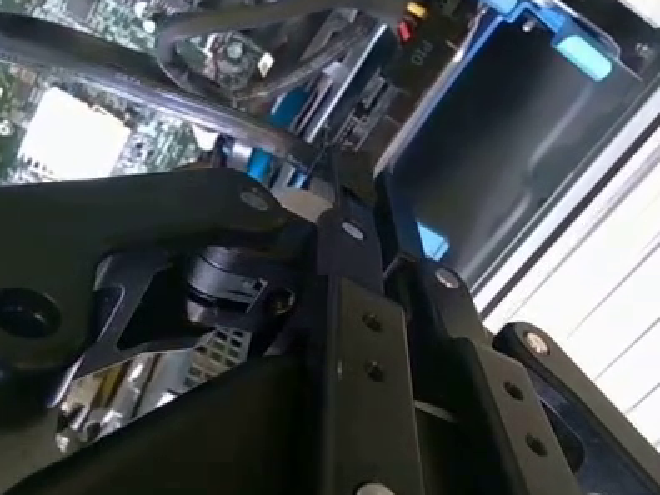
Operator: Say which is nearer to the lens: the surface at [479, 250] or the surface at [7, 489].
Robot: surface at [7, 489]
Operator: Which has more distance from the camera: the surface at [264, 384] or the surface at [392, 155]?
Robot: surface at [392, 155]
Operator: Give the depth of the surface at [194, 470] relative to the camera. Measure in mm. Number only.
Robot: 68
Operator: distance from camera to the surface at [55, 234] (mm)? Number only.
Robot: 81
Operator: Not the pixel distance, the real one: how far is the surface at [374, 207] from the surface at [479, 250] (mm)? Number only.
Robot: 92
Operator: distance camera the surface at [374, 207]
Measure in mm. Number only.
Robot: 138
